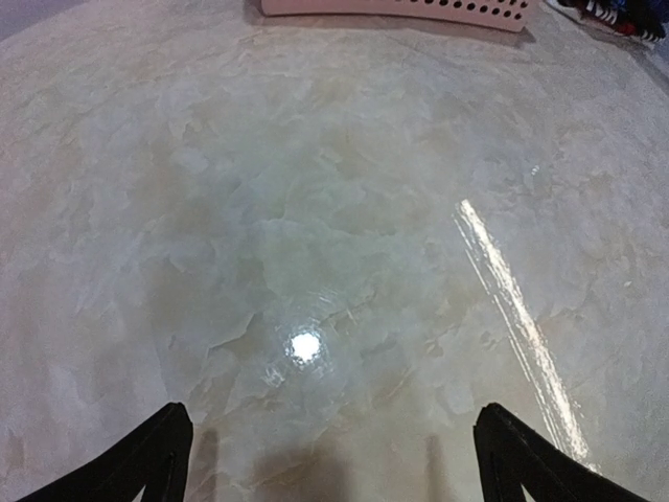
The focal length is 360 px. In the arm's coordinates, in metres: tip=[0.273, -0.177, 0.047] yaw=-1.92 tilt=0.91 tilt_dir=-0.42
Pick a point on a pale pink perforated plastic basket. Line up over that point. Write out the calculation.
Pale pink perforated plastic basket: pixel (505, 15)
Where the gripper would land: (323, 425)
Offset right in the image ~ 0.173 m
Offset up in the image ~ 0.338 m
Image right, in the arm's axes = (cos(yaw), sin(yaw)) = (cos(-1.92), sin(-1.92)) = (-0.342, -0.940)
Image up, in the arm's axes = (-sin(yaw), cos(yaw)) = (0.940, -0.342)
Move = offset right * image right + offset up * image up = 0.173 * (-0.342, -0.940) + 0.338 * (0.940, -0.342) = (0.259, -0.278) m
Goal = tip + move = (0.273, -0.177) + (0.259, -0.278) = (0.532, -0.455) m
Distance to move = sqrt(0.259**2 + (-0.278)**2) = 0.380 m
Already lined up (within 0.02 m)? 0.380 >= 0.02, so no
